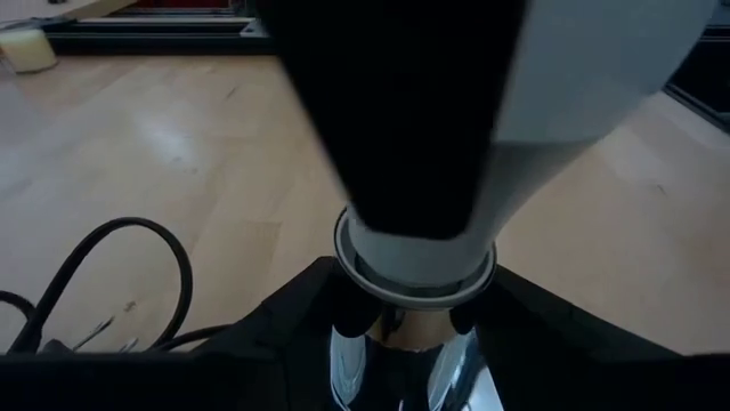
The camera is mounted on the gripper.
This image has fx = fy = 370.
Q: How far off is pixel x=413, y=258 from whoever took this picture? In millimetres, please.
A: 70mm
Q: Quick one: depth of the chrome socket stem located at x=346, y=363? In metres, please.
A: 0.103m
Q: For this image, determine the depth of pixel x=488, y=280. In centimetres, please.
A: 8.6cm
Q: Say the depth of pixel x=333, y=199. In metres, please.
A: 0.222m
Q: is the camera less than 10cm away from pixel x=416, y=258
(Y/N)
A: Y
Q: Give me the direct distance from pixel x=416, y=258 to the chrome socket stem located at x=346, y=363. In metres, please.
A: 0.050m
